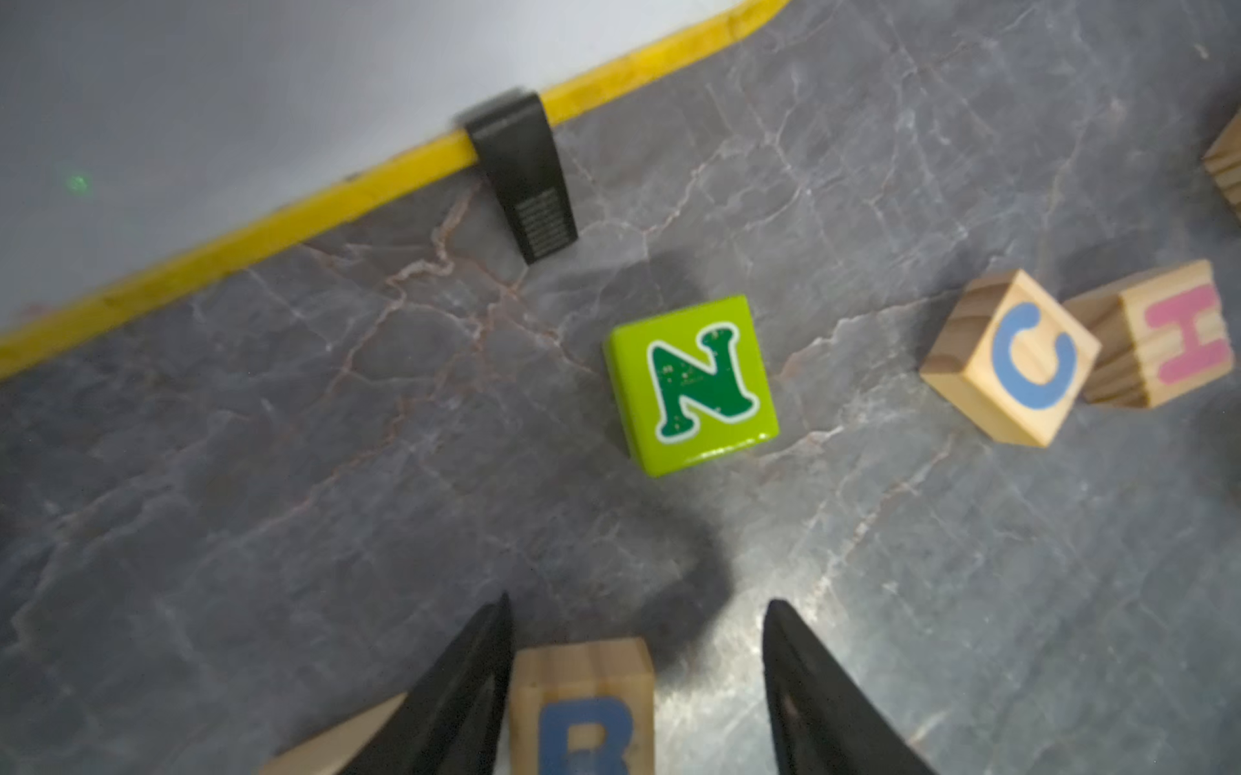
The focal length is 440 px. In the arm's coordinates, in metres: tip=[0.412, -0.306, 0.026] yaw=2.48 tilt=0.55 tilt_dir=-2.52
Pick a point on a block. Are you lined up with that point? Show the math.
Block: at (1010, 359)
Where the gripper would land: (623, 628)
Gap right in the picture ≈ 0.091 m
Gap up in the picture ≈ 0.056 m
Picture right, in the arm's axes = (cos(yaw), sin(yaw)) = (cos(2.48), sin(2.48)) = (-0.789, 0.614)
Picture up, in the arm's axes = (-sin(yaw), cos(yaw)) = (-0.614, -0.789)
Move = gap right · picture right + gap up · picture up = 0.091 · (-0.789, 0.614) + 0.056 · (-0.614, -0.789) = (-0.106, 0.012) m
New position = tip + move = (0.412, -0.306) + (-0.106, 0.012) = (0.306, -0.294) m
Length of the move = √((-0.106)² + 0.012²) = 0.107 m
Lined up (within 0.02 m)? 0.107 ≥ 0.02, so no
